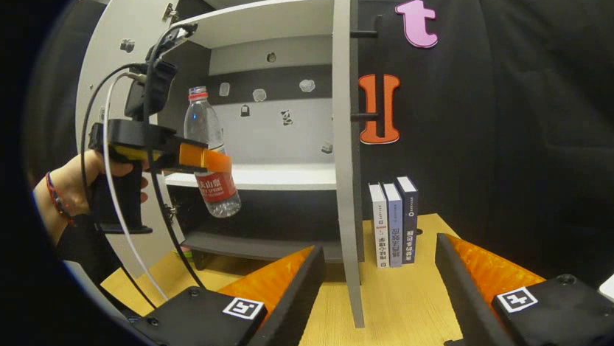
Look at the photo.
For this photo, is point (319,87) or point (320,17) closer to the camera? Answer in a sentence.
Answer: Point (320,17) is closest.
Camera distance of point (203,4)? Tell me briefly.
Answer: Estimated at 55.1 centimetres.
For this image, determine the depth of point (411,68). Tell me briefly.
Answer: About 82.9 centimetres.
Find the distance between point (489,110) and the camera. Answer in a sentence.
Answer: Point (489,110) sits about 78.9 centimetres away.
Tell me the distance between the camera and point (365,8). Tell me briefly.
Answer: 80.0 centimetres or so.
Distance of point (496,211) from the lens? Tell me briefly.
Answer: 85.4 centimetres, roughly.
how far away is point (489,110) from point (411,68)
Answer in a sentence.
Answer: It's about 42.9 centimetres.
